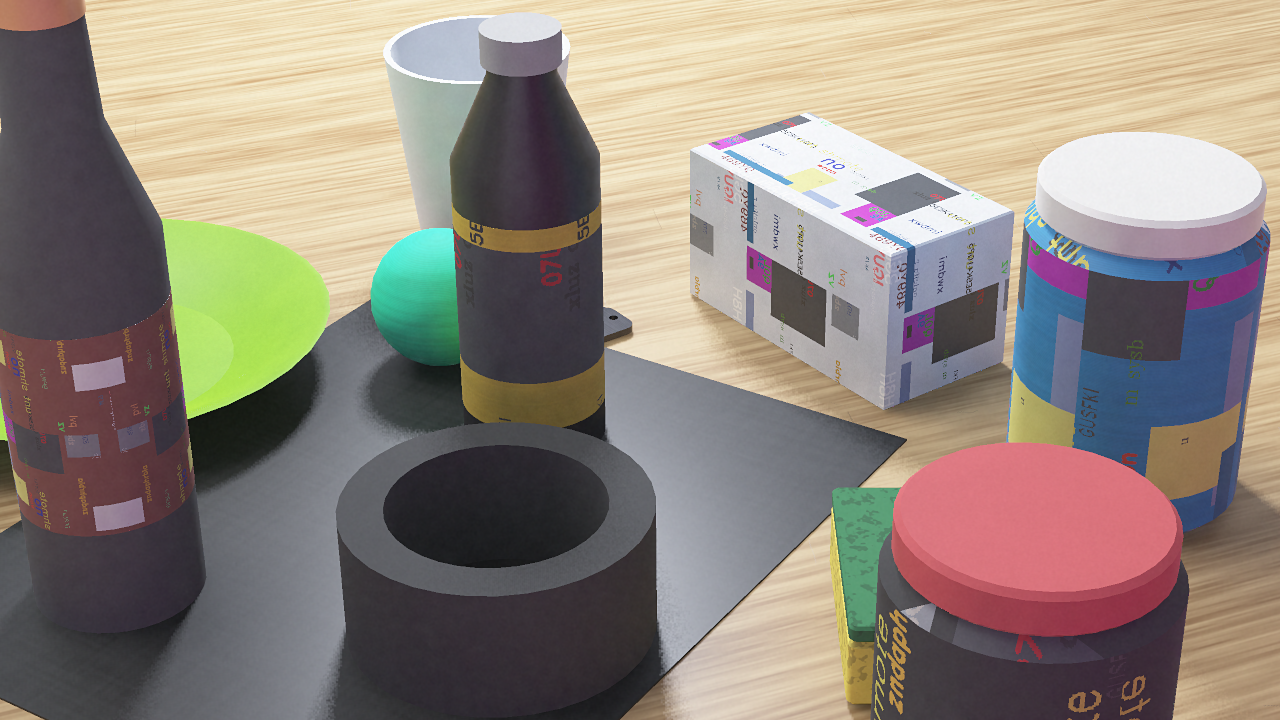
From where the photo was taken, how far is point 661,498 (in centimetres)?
85.3

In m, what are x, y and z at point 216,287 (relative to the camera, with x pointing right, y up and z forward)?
(-0.184, 0.032, 0.987)

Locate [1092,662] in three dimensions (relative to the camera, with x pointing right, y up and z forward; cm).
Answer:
(12.4, -8.3, 62.2)

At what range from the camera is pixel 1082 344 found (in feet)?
2.590

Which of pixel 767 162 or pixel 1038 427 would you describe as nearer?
pixel 1038 427

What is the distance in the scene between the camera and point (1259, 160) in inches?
43.99

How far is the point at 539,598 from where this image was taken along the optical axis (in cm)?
71.9

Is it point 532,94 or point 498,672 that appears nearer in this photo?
point 498,672

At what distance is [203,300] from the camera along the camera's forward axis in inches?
38.71

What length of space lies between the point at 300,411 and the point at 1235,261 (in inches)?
14.57

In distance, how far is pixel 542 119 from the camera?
817 mm

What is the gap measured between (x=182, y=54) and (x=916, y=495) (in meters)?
0.715

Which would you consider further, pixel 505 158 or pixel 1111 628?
pixel 505 158

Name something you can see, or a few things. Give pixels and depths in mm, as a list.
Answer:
- bottle [528,238]: 828 mm

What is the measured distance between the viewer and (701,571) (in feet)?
2.660

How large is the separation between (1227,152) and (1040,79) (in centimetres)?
40.7

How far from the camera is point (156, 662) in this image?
2.516 feet

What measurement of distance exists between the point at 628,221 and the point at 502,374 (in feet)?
0.732
